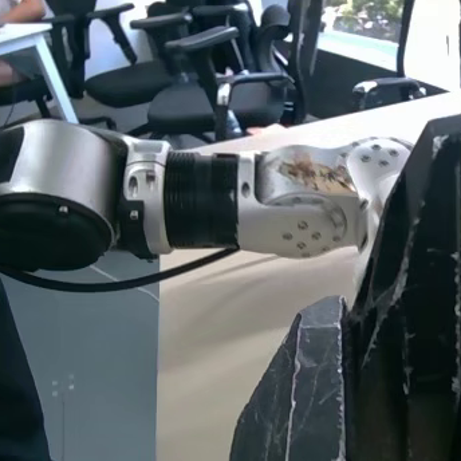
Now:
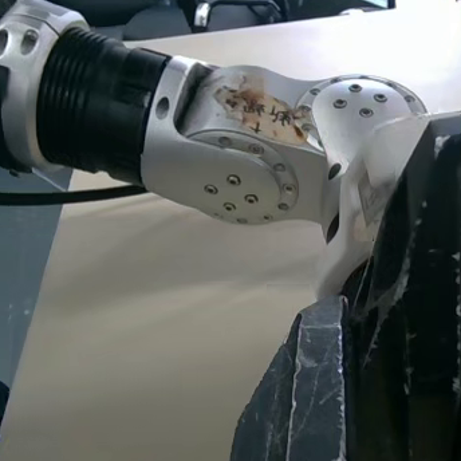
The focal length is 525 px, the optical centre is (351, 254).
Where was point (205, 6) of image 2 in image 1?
[226, 86]
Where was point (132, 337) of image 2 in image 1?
hidden
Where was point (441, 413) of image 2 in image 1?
on the gripper
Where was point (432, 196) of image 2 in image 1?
on the gripper
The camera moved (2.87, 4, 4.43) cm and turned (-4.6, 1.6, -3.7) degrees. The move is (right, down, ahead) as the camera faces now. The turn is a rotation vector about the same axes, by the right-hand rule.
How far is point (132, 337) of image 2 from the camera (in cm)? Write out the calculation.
Match in image 1: hidden, so can't triangulate
Depth ≈ 22.6 cm
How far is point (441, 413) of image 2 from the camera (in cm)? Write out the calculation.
Match in image 1: it moves with the camera, so can't triangulate
Depth ≈ 6.7 cm
